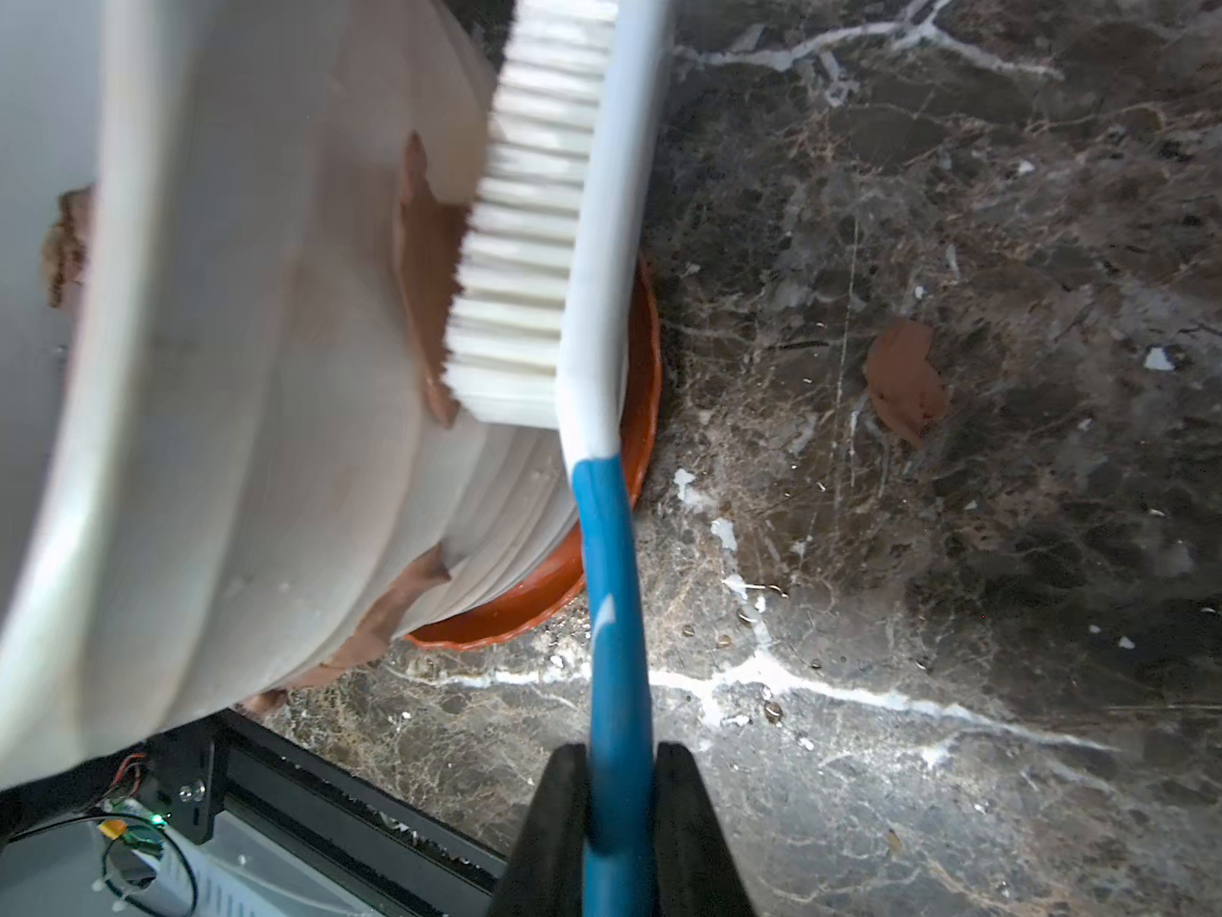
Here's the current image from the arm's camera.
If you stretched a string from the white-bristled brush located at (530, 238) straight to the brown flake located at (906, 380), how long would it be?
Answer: I'd say 14.1 centimeters.
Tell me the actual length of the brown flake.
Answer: Around 3.9 centimeters, longest side.
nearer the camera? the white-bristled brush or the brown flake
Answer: Looks like the white-bristled brush.
